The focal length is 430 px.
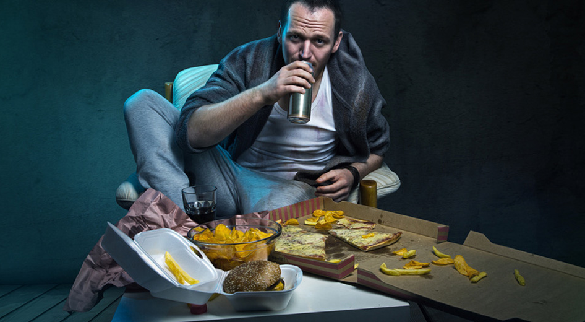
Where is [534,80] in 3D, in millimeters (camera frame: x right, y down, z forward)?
(1509, -503, 2681)

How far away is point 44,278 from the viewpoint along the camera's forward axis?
253cm

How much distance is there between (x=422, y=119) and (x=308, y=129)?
1.15m

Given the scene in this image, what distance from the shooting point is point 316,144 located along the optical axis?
6.02 feet

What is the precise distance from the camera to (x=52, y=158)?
7.95ft

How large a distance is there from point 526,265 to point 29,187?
97.5 inches

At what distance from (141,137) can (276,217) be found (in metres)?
0.63

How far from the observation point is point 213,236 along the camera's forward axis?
0.97m

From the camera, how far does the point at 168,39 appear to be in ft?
7.98

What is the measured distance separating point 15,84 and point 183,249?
202 cm

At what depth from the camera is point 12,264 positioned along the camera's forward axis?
2.48m

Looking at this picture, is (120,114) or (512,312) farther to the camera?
(120,114)

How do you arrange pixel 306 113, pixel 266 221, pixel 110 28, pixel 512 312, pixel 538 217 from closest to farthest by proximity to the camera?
1. pixel 512 312
2. pixel 266 221
3. pixel 306 113
4. pixel 110 28
5. pixel 538 217

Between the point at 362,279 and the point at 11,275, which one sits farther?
the point at 11,275

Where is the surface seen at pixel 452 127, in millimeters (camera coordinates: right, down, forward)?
(1014, -214, 2729)

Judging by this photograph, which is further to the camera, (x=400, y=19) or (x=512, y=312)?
(x=400, y=19)

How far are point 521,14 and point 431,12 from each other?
557mm

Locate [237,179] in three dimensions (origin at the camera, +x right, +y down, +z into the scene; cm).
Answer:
(-22, 7, 176)

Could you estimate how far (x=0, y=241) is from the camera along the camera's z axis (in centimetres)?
244

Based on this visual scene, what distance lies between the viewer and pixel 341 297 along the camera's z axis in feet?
2.82

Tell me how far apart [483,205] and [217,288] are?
8.03 ft

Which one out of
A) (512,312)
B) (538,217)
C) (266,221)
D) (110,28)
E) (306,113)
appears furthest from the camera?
(538,217)

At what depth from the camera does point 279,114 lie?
1.83m
